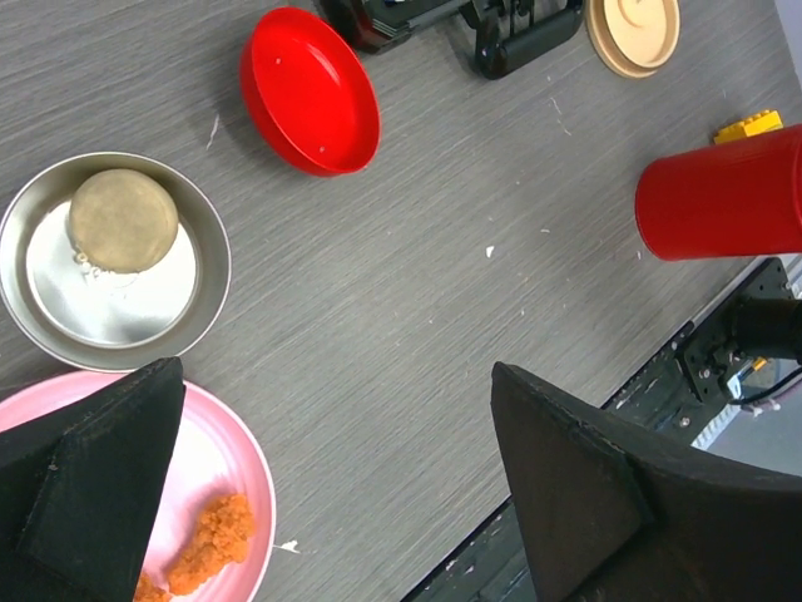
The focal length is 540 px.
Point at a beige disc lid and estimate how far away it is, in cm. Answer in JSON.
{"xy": [124, 213], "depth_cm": 29.8}
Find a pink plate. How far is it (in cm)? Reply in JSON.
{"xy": [217, 460], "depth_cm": 35.5}
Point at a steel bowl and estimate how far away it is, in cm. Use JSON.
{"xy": [110, 320], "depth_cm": 33.1}
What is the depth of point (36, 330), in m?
0.276
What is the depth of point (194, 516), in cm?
35.2
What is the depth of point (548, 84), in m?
0.483
